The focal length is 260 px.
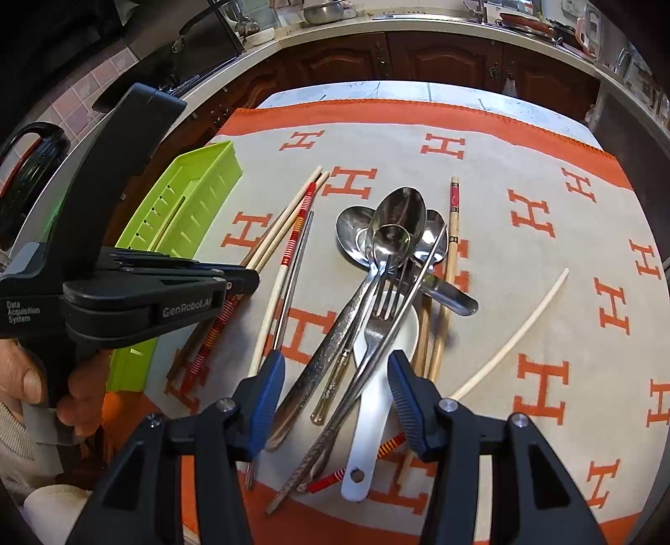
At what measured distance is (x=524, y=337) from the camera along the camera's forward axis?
13.4 cm

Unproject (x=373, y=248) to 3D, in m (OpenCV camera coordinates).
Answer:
(0.026, -0.027, 0.176)

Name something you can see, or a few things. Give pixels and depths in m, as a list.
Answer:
- lone pale chopstick (517, 335): 0.136 m
- fork (379, 310): 0.159 m
- white ladle-shaped spoon (377, 377): 0.136 m

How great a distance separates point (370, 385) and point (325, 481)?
6.3cm

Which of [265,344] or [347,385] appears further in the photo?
[265,344]

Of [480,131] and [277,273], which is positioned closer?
[277,273]

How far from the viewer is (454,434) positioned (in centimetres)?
6.1

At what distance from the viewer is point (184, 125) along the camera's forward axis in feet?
1.24

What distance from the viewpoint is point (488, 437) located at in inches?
2.46

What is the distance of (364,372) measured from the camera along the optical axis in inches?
5.37

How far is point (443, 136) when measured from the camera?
0.24 metres

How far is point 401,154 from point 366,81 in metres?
0.29

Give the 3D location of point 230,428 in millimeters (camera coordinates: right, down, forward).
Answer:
(-34, 45, 68)

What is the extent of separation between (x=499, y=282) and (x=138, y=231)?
1.261 ft

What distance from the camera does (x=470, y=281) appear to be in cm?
16.1

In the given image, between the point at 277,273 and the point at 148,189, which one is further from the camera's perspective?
the point at 148,189

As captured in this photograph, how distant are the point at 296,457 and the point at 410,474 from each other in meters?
0.07

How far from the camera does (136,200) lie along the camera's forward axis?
33.1cm
